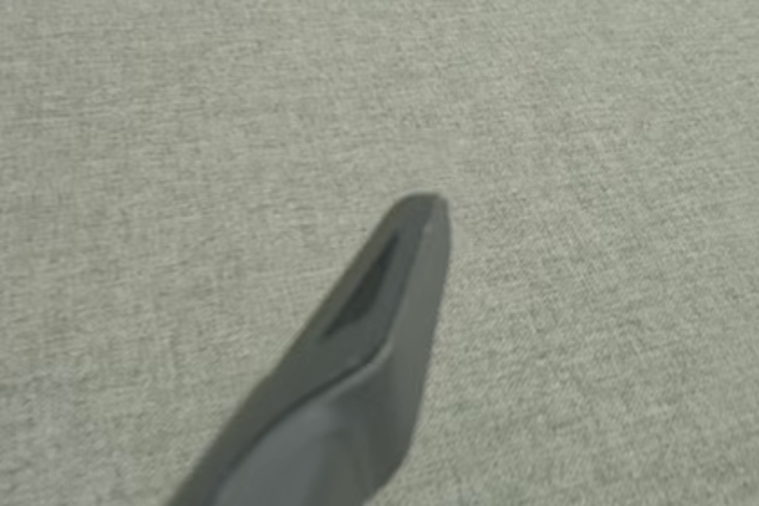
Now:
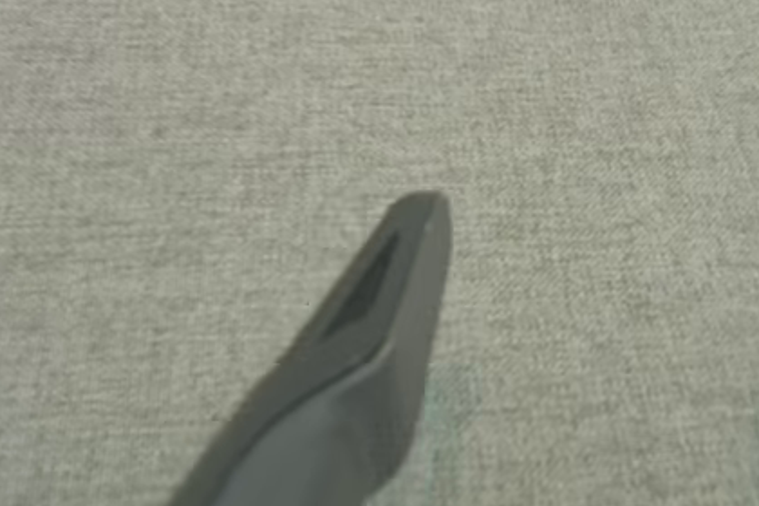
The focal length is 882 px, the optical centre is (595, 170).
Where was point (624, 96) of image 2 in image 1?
[54, 313]
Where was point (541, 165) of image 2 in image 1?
out of view
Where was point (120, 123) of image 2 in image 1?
out of view
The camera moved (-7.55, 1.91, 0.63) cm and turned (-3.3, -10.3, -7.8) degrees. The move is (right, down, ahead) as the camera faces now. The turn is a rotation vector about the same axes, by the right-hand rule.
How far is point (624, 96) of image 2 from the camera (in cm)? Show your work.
Same point in image 1: (54, 313)
Lens distortion: too large to triangulate
Depth: about 16.7 cm
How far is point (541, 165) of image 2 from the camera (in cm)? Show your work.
Same point in image 1: out of view, so can't triangulate
Depth: about 15.2 cm
